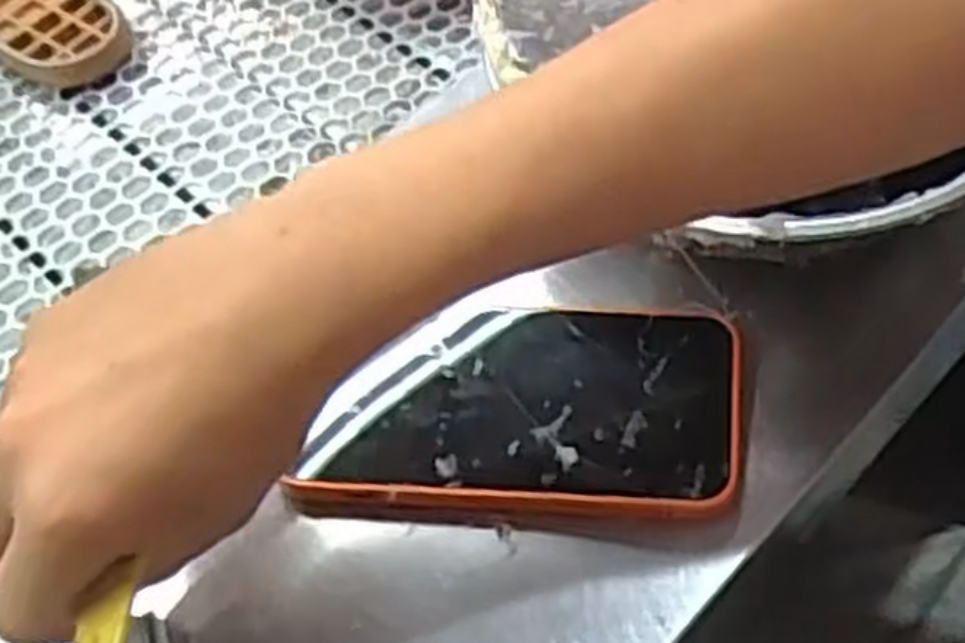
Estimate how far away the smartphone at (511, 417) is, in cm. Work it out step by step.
Opposite edges: (282, 483), (741, 483)
True span across the line of sight ≈ 16.5 cm
Span in pixels = 741 - 282 = 459 px
Focal length ≈ 1140 px
Depth = focal length * true span / span in pixels = 1140 * 16.5 / 459 = 41.0 cm
